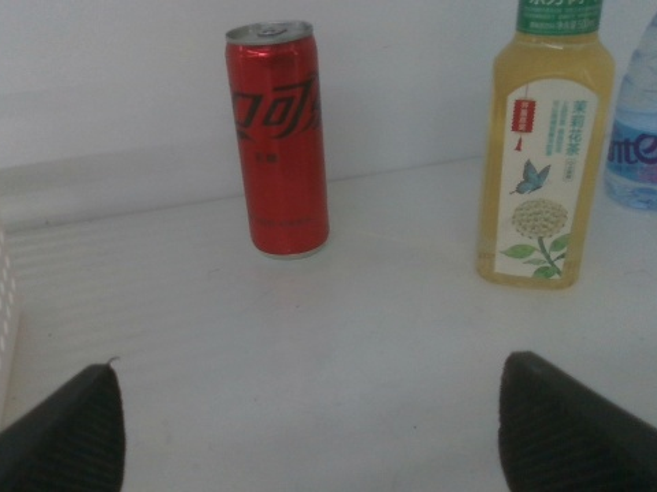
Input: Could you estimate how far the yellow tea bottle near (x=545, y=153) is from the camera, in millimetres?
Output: approx. 336 mm
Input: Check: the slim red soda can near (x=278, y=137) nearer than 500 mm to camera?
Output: yes
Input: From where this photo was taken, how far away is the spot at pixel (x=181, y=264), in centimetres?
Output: approx. 42.7 cm
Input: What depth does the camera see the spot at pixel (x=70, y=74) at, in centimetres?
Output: approx. 44.3 cm
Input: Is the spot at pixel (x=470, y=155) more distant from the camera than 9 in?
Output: yes
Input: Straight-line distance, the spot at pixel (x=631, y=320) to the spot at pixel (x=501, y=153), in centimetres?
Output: approx. 11.8 cm
